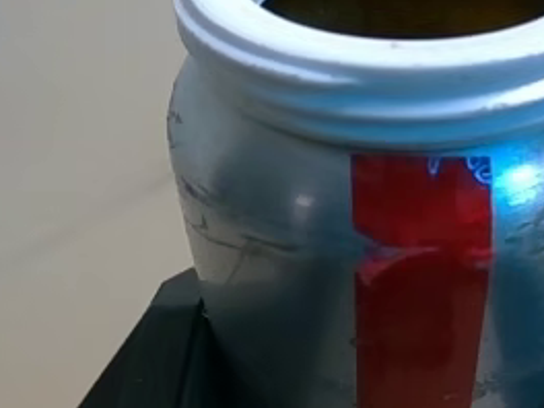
distance from camera to pixel 347,54:
71 millimeters
which farther pixel 431,23 or pixel 487,93:
pixel 431,23
distance between pixel 141,386 and pixel 431,23:
57 millimeters
